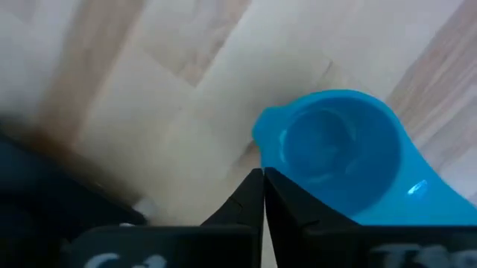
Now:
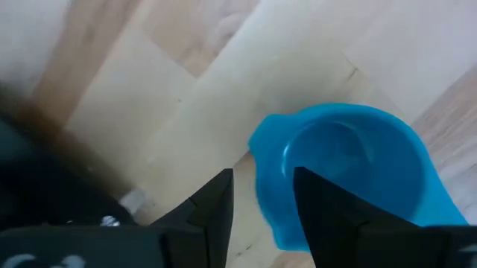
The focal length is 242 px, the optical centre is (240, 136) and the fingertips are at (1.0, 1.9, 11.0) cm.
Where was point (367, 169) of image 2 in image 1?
[352, 148]
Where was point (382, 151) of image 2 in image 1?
[364, 127]
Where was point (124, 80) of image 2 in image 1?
[125, 96]
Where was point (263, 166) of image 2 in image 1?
[266, 154]
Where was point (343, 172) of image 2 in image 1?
[331, 154]
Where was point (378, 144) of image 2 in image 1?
[360, 122]
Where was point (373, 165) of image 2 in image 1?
[356, 144]
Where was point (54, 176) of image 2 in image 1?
[70, 194]
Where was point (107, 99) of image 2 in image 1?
[111, 116]
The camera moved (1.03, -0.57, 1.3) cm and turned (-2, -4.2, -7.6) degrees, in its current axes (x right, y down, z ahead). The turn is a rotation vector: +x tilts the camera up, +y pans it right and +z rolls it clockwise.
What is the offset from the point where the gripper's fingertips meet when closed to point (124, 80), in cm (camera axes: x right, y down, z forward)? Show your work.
Same point in image 1: (125, 96)
Lens distortion: small
Without the rotation = (125, 96) rotated by (2, 4.2, 7.6) degrees = (152, 75)
Shift in x = 152 - 124 = 28 px
Pixels from centre = 152 - 240 = -88 px
Depth = (focal length * move right - pixels from centre * move ahead) / shift = (242 * 1.03 - (-88) * 1.3) / 28 = (249.26 - (-114.4)) / 28 = 363.66 / 28 = 13.0 cm
Right of the camera = (x - centre x) * depth / focal length = (124 - 240) * 13.0 / 242 = -6.2 cm
Down from the camera = (y - centre y) * depth / focal length = (80 - 136) * 13.0 / 242 = -3.0 cm
From the fingertips = (right, down, depth) - fingertips = (-6.2, -3.0, 13.0) - (1.0, 1.9, 11.0) = (-7.2, -4.9, 2.0) cm
Would closing now pinch that exact spot? no
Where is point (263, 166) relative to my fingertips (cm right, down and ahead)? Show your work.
Same point in image 1: (266, 154)
Lens distortion: small
Without the rotation = (266, 154) rotated by (2, 4.2, 7.6) degrees = (282, 150)
Shift in x = 282 - 263 = 19 px
Pixels from centre = 282 - 240 = 42 px
Depth = (focal length * move right - pixels from centre * move ahead) / shift = (242 * 1.03 - 42 * 1.3) / 19 = (249.26 - 54.6) / 19 = 194.66 / 19 = 10.2 cm
Right of the camera = (x - centre x) * depth / focal length = (263 - 240) * 10.2 / 242 = 1.0 cm
Down from the camera = (y - centre y) * depth / focal length = (166 - 136) * 10.2 / 242 = 1.3 cm
From the fingertips = (right, down, depth) - fingertips = (1.0, 1.3, 10.2) - (1.0, 1.9, 11.0) = (0.0, -0.6, -0.8) cm
Would closing now pinch that exact spot? yes
